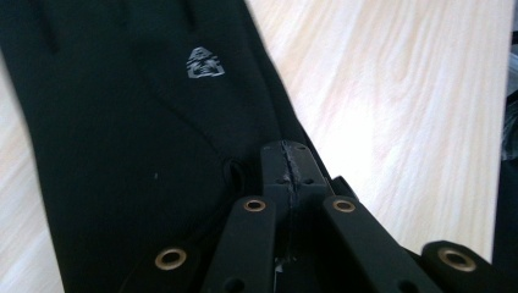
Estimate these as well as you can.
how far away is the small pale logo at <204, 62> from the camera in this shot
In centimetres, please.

11.9 centimetres

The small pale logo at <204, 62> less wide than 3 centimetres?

yes

